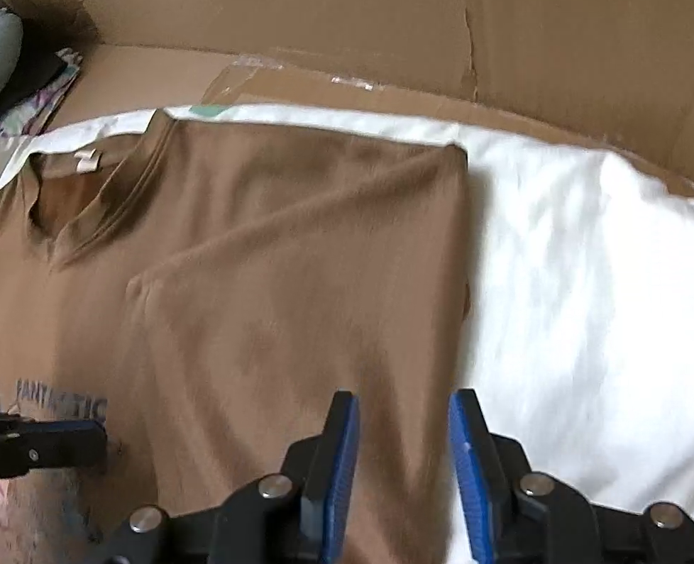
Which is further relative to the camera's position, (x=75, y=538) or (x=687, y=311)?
(x=75, y=538)

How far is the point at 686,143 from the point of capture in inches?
6.34

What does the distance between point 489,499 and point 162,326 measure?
193 millimetres

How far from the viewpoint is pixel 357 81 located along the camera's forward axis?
0.276 metres

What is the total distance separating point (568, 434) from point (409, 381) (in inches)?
2.71

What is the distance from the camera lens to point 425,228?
0.626ft

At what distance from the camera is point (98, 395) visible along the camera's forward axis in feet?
0.708

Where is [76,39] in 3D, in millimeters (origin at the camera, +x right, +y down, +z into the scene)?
(-405, -344, 468)

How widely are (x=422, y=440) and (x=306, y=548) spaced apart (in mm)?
103

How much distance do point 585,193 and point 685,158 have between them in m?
0.068

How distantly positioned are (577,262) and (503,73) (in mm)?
112

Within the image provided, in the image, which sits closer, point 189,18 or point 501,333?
point 501,333

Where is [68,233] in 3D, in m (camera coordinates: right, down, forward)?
(-0.193, -0.032, 0.253)

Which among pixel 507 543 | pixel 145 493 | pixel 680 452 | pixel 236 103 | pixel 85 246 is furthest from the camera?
pixel 236 103

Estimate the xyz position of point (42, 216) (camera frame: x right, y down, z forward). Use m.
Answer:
(-0.257, -0.054, 0.297)

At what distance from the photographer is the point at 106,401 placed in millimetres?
213

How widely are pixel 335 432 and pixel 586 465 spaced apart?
11.4 centimetres

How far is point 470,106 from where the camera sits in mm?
240

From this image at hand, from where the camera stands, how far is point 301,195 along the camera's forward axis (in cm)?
21.9

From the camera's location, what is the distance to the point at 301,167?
22.4 centimetres

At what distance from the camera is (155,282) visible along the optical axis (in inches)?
8.99

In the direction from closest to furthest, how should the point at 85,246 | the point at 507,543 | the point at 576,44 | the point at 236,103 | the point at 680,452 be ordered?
the point at 507,543, the point at 680,452, the point at 576,44, the point at 85,246, the point at 236,103

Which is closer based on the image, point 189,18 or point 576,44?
point 576,44
